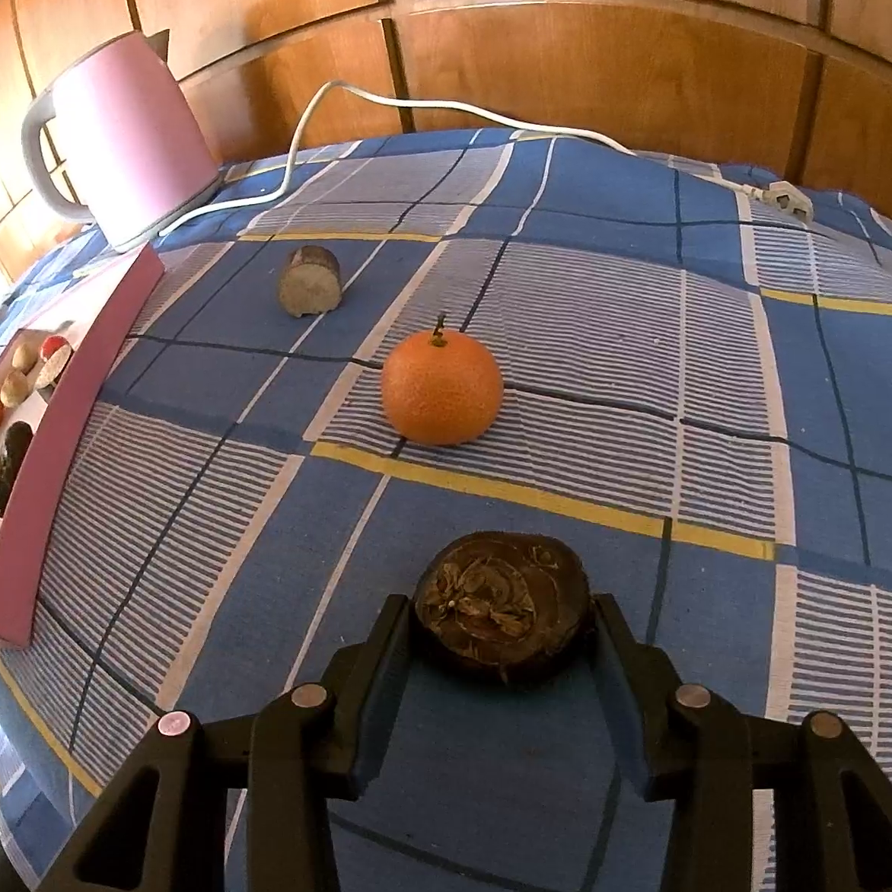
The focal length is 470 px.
width of the dark round fruit at <504, 605> in scene (m): 0.042
closer one (the dark round fruit at <504, 605>, the blue checked cloth at <852, 377>): dark round fruit
